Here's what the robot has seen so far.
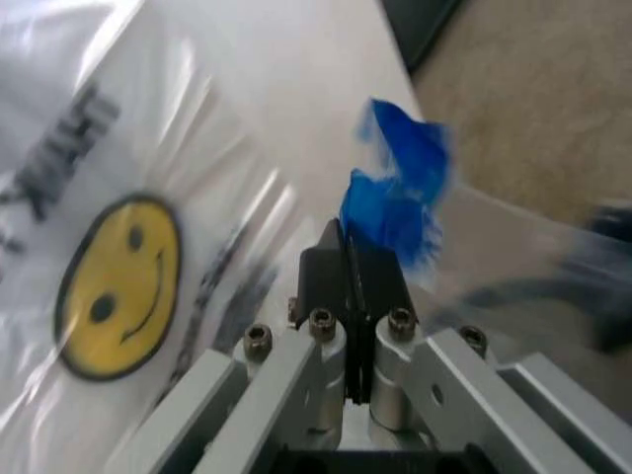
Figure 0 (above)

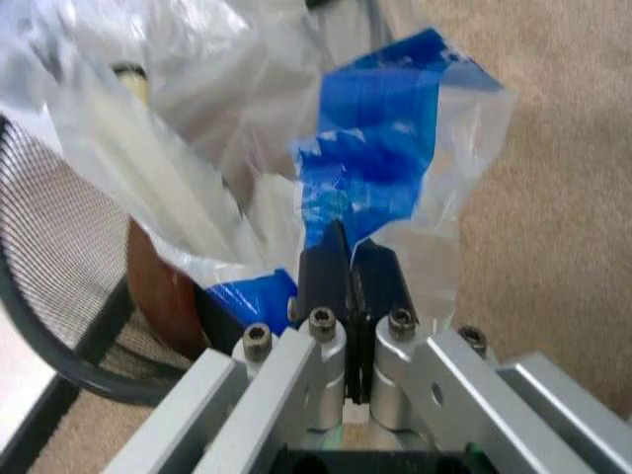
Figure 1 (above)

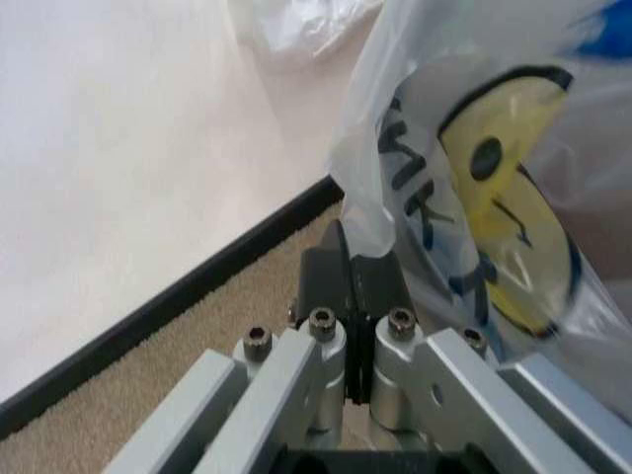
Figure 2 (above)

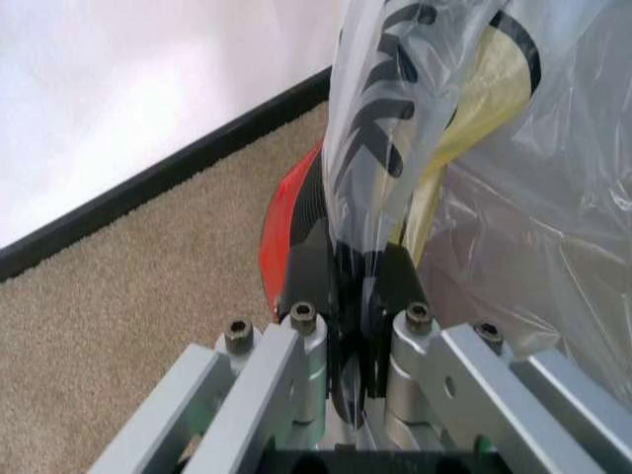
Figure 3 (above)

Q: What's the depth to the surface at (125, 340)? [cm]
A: 45.6 cm
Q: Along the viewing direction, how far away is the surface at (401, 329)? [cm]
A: 8.8 cm
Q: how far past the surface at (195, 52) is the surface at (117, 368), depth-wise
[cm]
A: 6.5 cm
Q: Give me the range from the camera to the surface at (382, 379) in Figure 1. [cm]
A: 9.6 cm
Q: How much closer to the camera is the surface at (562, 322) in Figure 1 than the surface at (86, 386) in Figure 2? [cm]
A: 8.5 cm
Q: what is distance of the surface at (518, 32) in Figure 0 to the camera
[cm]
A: 69.4 cm
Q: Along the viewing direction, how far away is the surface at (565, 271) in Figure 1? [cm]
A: 41.1 cm
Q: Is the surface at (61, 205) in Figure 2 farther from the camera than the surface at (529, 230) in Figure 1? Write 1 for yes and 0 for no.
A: 0
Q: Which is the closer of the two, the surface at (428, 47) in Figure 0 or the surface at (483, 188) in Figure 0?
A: The surface at (483, 188) in Figure 0
